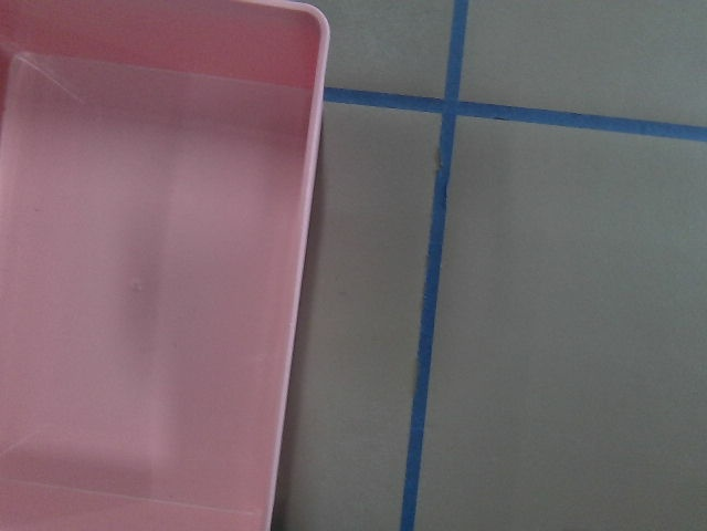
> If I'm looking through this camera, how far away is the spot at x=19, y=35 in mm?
335 mm.
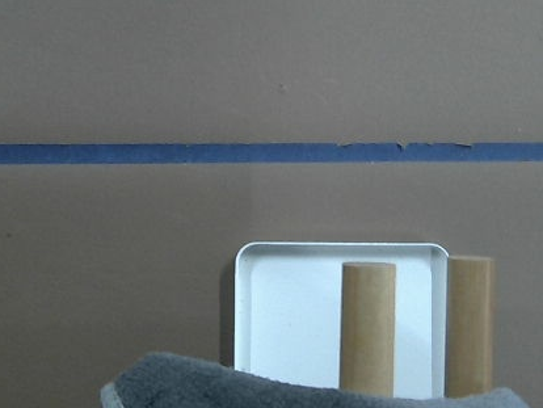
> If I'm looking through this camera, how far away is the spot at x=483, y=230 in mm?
312 mm.
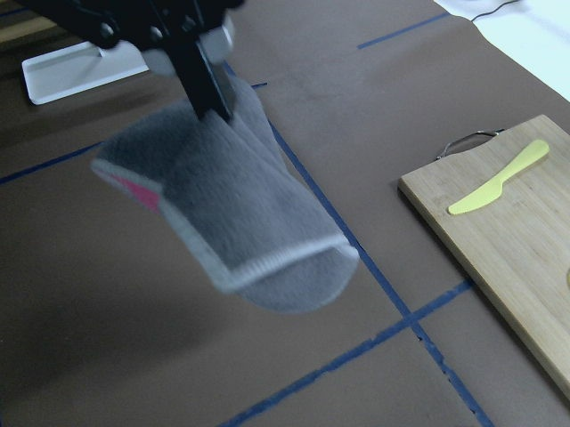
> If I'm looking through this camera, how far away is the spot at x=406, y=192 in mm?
501 mm.
